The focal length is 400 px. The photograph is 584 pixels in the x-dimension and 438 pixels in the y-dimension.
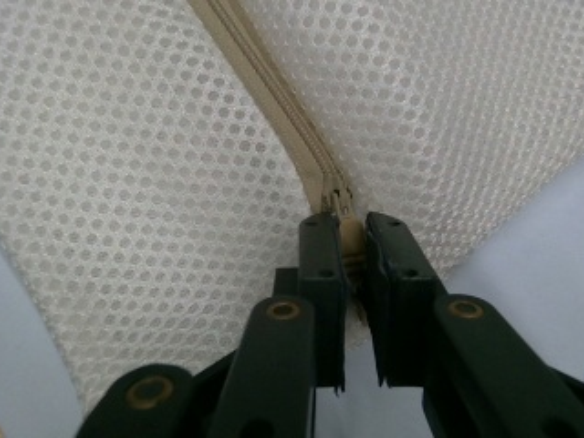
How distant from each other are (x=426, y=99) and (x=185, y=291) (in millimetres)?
79

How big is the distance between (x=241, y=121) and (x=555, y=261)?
117 mm

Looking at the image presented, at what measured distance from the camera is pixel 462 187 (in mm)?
109

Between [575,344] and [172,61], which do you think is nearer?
[172,61]

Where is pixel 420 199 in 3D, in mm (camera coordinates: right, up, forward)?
(35, 5, 107)

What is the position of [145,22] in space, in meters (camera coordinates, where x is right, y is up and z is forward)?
(-0.036, 0.049, 0.100)

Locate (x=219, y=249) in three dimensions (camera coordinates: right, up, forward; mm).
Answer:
(-19, -8, 104)

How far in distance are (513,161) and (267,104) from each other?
73mm

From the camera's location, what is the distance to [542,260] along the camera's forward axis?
0.436 feet

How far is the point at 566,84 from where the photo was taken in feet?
0.381

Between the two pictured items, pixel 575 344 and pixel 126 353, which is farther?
pixel 575 344

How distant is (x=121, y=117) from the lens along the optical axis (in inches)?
3.92

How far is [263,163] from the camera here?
0.103m

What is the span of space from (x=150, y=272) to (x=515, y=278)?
0.382ft

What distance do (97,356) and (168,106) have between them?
0.211ft

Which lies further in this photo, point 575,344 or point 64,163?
point 575,344

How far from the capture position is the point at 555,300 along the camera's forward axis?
0.132 m

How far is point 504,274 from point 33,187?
0.463 ft

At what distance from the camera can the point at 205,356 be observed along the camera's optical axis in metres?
0.105

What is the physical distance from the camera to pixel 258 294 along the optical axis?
0.354ft

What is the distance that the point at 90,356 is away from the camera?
100 mm
